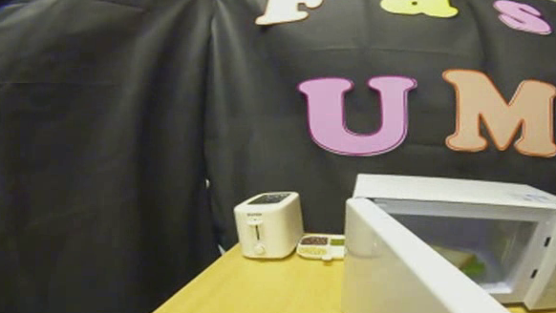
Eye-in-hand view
**Question:** Depth estimate for the point at x=385, y=141, please. Use centimetres.
**Answer:** Depth: 78.9 centimetres.

**Question:** How far is the point at x=385, y=141 located from the point at x=327, y=114? Use centimetres.
**Answer:** Somewhere around 17.9 centimetres.

**Question:** Please determine how far apart the point at x=223, y=68 and the point at x=235, y=139 are. Use centimetres.
**Answer:** About 26.1 centimetres.

**Question:** The point at x=281, y=10 is how far from the point at x=297, y=229? Use centimetres.
**Answer:** About 74.0 centimetres apart.

**Question:** Quick one: depth of the point at x=297, y=229? Use centimetres.
**Answer:** 76.5 centimetres from the camera.

**Question:** Of the point at x=235, y=139 and the point at x=202, y=306, is the latter farther from the camera? Return a boolean.
**Answer:** False

**Question:** What's the depth to the point at x=327, y=114? Use centimetres.
**Answer:** The point at x=327, y=114 sits about 82.9 centimetres away.

**Question:** What depth does the camera see the point at x=281, y=10 at? Use centimetres.
**Answer:** It's roughly 84.2 centimetres from the lens.

